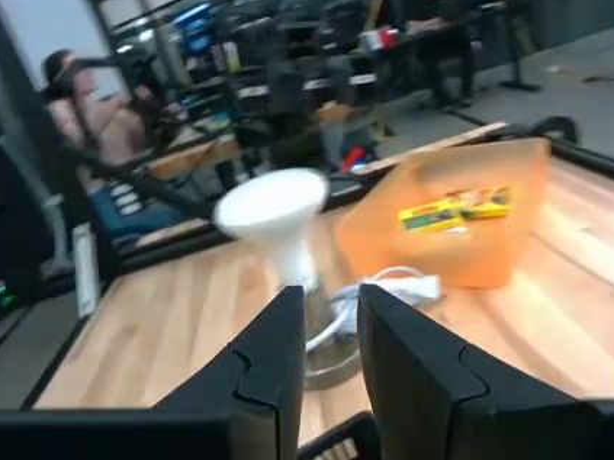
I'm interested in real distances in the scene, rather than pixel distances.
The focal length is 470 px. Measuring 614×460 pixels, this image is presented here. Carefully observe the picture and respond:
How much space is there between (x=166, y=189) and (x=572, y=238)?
0.570 m

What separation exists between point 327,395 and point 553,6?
5029 millimetres

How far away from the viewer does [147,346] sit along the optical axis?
0.558 m

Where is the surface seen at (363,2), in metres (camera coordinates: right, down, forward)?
(0.479, -1.947, 4.046)

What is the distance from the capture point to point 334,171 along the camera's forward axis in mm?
838

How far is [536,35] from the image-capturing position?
4374 millimetres

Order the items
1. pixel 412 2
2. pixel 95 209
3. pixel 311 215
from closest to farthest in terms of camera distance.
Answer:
pixel 311 215 → pixel 95 209 → pixel 412 2

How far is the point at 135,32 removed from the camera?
3.215 metres

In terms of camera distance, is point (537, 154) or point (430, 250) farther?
point (537, 154)

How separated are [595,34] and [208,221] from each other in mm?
4900

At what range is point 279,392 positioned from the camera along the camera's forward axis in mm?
62

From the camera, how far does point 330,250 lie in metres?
0.648

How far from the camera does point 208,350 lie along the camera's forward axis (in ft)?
1.684

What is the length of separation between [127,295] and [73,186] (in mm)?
193

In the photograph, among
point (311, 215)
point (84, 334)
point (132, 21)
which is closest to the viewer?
point (311, 215)

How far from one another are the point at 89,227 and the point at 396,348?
30.53 inches

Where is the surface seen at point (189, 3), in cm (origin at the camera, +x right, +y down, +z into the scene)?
(-90.0, -172.8, 357.3)

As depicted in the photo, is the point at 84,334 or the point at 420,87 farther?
the point at 420,87

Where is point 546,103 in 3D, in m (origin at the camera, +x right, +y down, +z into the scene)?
(1.864, -0.986, 3.727)

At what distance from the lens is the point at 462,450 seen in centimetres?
5.9

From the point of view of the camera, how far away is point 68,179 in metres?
0.730

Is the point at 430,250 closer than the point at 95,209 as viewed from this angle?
Yes

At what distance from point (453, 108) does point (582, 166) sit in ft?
12.515
